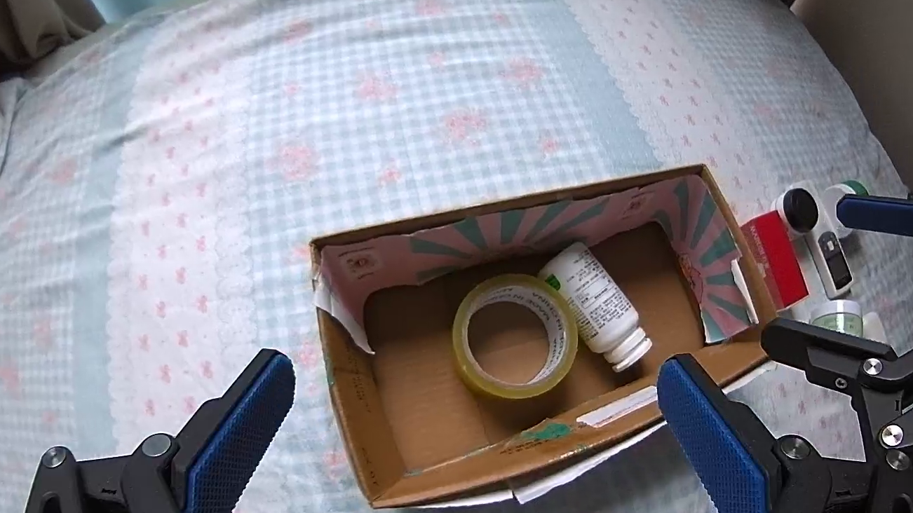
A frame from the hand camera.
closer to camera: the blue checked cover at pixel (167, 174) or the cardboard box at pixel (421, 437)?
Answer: cardboard box
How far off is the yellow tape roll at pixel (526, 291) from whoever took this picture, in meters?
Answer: 0.34
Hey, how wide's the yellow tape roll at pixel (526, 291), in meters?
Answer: 0.10
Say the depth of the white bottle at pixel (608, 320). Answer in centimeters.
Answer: 32
